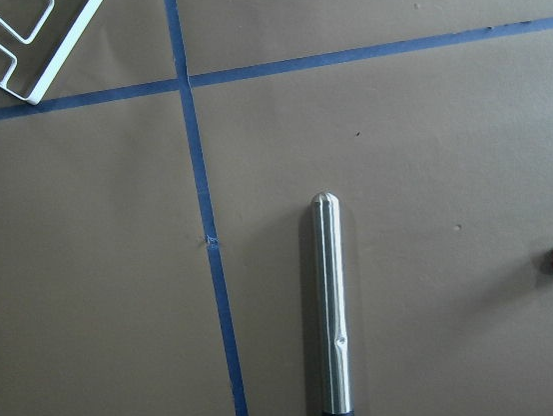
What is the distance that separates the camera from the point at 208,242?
0.386 meters

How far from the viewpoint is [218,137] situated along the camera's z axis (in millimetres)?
392

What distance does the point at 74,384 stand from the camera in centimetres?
37.7

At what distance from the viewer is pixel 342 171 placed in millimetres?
391

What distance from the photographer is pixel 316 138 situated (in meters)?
0.392

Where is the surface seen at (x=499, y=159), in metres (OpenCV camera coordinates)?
(0.190, -0.041, 0.391)

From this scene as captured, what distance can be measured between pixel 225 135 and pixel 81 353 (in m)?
0.213

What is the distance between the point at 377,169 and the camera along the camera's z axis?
0.391 m

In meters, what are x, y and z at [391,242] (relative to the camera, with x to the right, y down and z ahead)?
(0.097, 0.029, 0.387)

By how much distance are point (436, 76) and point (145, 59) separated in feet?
0.810

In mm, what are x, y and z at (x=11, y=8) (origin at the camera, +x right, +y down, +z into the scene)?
(-220, -165, 395)

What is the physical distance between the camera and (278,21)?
1.308 feet

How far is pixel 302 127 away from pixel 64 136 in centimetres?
19.8

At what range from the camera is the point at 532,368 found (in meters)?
0.380

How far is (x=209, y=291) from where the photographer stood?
384 millimetres

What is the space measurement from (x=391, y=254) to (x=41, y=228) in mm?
290

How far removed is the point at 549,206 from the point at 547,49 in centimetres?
13.6

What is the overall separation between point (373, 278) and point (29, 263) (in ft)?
0.929
